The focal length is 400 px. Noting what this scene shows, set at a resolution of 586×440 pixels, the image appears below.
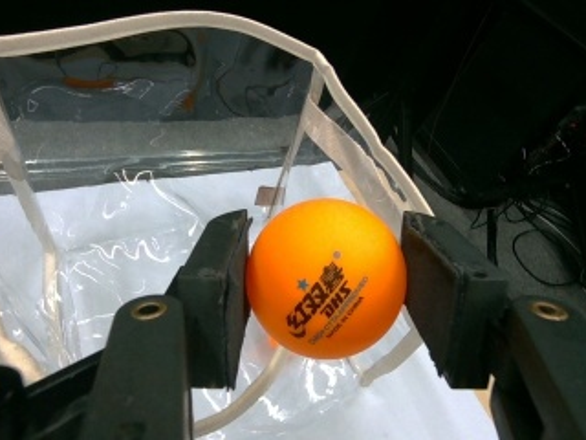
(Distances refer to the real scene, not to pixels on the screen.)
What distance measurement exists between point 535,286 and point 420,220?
155.8 cm

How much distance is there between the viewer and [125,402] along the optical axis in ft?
0.164

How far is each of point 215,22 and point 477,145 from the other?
56.31 inches

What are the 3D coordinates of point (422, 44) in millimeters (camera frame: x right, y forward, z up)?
(399, 1226, 541)

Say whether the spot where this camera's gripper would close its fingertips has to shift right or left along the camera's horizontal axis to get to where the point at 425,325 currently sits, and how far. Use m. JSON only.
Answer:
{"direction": "right", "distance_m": 0.020}

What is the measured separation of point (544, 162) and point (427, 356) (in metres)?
1.601

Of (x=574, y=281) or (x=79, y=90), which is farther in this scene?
(x=574, y=281)

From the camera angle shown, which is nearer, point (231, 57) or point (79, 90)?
point (79, 90)

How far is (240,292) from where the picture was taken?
0.289 feet

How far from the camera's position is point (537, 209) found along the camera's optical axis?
1.680 meters

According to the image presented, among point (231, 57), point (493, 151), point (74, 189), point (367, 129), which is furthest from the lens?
point (493, 151)

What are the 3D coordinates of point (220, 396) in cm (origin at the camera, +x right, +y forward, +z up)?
(-5.9, 32.2, -14.4)

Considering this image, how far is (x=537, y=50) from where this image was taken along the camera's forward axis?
1.184m

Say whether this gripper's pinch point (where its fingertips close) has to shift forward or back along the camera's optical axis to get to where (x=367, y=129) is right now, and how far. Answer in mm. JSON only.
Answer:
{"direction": "forward", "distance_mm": 138}

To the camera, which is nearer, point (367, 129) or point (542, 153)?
point (367, 129)

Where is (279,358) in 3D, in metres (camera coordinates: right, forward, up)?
(-0.005, 0.146, -0.051)

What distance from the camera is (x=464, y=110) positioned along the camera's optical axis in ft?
4.664

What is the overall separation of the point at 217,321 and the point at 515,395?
54mm

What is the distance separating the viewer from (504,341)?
71mm

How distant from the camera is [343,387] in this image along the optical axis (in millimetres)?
355

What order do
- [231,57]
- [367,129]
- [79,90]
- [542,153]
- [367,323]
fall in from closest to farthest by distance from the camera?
[367,323]
[367,129]
[79,90]
[231,57]
[542,153]

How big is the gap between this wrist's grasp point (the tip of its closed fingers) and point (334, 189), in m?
0.412

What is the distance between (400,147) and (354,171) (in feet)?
3.954

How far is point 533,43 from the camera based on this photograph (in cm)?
117.6

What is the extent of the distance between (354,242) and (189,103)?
0.296m

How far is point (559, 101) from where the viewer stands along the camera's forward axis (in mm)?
1245

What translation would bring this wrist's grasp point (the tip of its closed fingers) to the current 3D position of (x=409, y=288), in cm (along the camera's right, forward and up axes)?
(1.9, -1.8, -0.8)
